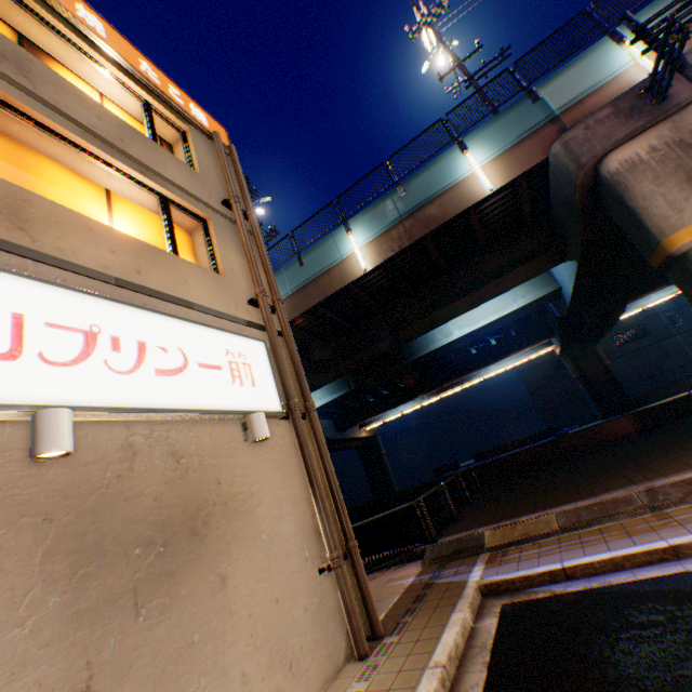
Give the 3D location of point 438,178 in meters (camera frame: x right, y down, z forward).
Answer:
(3.36, -6.08, 12.59)

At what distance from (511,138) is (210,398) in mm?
12565

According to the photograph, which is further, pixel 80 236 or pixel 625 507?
pixel 625 507

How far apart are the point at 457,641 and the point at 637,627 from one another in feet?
6.81

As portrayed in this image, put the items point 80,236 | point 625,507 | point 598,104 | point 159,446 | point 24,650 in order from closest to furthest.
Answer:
point 24,650, point 159,446, point 80,236, point 625,507, point 598,104

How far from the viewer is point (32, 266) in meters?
3.95

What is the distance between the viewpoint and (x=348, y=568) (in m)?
6.05

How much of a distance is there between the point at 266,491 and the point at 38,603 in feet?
9.27

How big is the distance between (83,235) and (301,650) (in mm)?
6252

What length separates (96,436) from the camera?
369 centimetres

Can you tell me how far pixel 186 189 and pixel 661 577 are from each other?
1031 centimetres

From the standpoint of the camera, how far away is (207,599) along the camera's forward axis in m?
3.85

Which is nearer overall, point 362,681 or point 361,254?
point 362,681

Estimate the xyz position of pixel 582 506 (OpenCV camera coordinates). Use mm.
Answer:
(5158, 3506, 7555)

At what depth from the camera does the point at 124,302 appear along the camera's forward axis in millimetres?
4473

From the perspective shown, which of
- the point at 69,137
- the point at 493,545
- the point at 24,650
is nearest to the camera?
the point at 24,650

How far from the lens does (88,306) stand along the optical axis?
159 inches

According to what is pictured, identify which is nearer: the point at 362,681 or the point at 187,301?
the point at 362,681

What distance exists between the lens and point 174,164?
7375 millimetres

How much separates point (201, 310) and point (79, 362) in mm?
2460

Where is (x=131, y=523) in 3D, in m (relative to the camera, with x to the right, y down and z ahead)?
(-2.22, 1.84, 3.58)

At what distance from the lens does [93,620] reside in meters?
3.00

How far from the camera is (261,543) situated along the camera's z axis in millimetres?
4785
